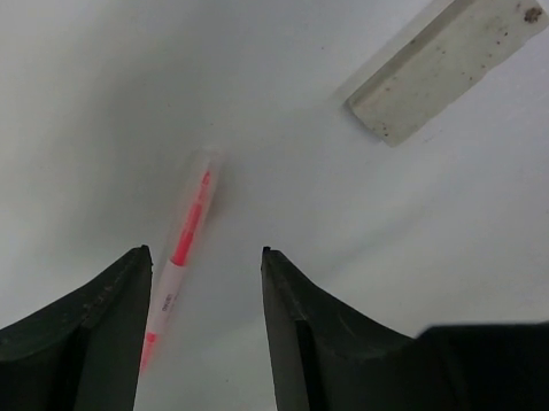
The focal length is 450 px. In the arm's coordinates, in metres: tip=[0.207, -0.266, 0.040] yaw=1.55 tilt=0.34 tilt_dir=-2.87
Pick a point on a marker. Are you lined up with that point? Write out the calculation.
Marker: pixel (206, 161)
Where the gripper would land: (215, 203)
Error right in the picture ≈ -0.003 m
Error up in the picture ≈ 0.019 m
Picture right, in the arm's axes = (cos(yaw), sin(yaw)) = (cos(1.55), sin(1.55)) = (0.021, 1.000)
Picture up, in the arm's axes = (-sin(yaw), cos(yaw)) = (-1.000, 0.021)
Move = error right × picture right + error up × picture up = -0.003 × (0.021, 1.000) + 0.019 × (-1.000, 0.021) = (-0.019, -0.003) m
Goal = tip + move = (0.207, -0.266) + (-0.019, -0.003) = (0.188, -0.269) m
Distance to move = √((-0.019)² + (-0.003)²) = 0.019 m
Lined up (within 0.02 m)? 0.019 < 0.02, so yes
